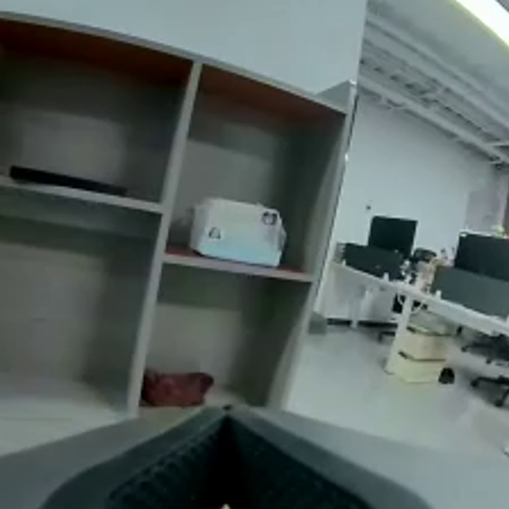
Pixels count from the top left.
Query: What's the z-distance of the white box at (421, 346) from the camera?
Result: The white box at (421, 346) sits about 246.0 cm away.
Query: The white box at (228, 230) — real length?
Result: I'd put the white box at (228, 230) at 13.8 cm.
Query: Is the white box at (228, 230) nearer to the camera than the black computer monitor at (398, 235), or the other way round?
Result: Should be the white box.
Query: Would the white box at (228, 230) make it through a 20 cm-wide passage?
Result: yes
